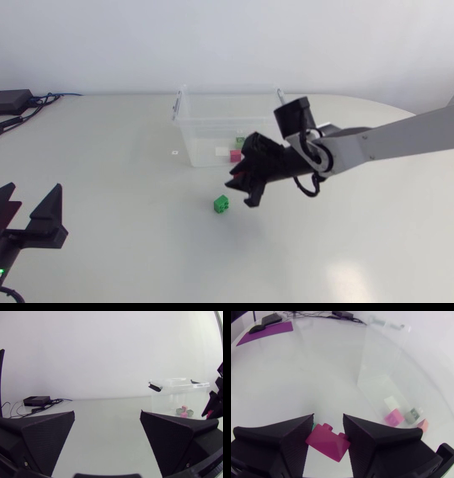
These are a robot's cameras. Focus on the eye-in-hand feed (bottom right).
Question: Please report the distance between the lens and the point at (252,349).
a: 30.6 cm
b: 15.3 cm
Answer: a

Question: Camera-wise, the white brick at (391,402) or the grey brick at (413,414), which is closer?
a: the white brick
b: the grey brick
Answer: b

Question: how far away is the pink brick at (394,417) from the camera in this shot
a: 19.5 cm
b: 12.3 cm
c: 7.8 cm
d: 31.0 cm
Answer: a

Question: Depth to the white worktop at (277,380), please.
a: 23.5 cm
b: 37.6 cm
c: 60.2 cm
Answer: a

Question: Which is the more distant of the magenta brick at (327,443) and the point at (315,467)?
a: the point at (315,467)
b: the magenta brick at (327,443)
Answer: a

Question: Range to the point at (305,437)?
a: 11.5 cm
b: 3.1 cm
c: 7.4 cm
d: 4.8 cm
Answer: c

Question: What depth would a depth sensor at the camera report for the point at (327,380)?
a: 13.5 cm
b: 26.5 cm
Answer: b

